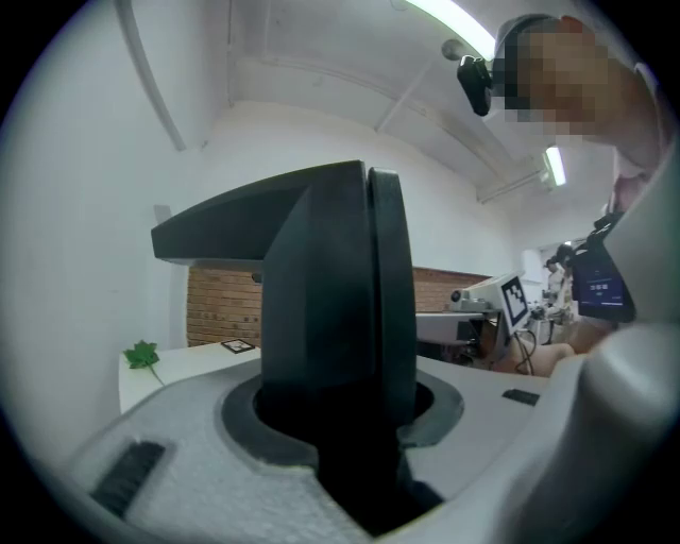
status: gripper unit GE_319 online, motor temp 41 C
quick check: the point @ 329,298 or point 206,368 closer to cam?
The point @ 329,298
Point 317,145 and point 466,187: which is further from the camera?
Point 466,187
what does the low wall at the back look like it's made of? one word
Brick
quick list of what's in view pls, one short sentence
A black gripper part in a grey housing, a green leaf, white tables, marker cards, a screen, ceiling lights and a person with a blurred face.
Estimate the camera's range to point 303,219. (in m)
0.069 metres
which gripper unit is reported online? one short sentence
The gripper unit online is GE_319.
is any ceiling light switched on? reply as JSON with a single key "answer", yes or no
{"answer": "yes"}
